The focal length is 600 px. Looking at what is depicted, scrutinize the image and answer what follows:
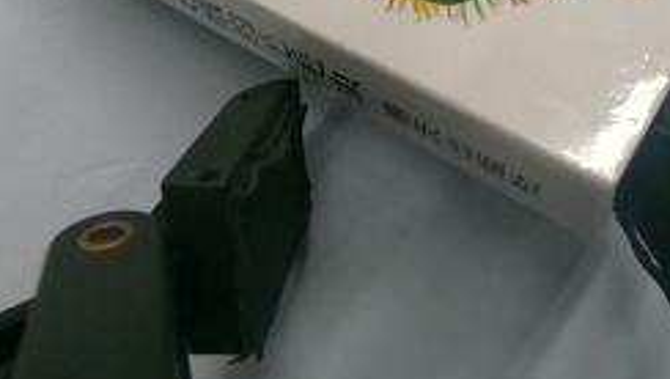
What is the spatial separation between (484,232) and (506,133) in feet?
0.123

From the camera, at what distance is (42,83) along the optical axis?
12.2cm

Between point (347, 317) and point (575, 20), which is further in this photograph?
point (347, 317)

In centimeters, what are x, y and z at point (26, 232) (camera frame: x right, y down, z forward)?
(-5.2, 0.7, 11.2)

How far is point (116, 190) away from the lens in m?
0.113

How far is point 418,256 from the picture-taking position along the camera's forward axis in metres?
0.109

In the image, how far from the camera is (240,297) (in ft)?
0.244

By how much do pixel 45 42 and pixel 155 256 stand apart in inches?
3.10

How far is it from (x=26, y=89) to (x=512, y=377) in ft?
0.342

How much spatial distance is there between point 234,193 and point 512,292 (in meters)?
0.058

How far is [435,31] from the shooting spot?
8.3cm

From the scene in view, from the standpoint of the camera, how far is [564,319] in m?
0.104

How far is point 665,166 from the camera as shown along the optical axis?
0.076m

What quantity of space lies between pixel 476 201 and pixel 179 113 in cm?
5.6

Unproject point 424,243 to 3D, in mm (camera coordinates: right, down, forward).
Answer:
(17, 10, 110)

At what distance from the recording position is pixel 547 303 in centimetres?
10.5

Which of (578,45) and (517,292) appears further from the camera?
(517,292)

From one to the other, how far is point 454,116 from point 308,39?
0.083ft

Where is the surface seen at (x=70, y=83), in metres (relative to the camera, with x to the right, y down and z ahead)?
(-0.051, -0.021, 0.122)

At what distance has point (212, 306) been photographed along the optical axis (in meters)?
0.076

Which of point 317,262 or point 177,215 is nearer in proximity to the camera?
point 177,215
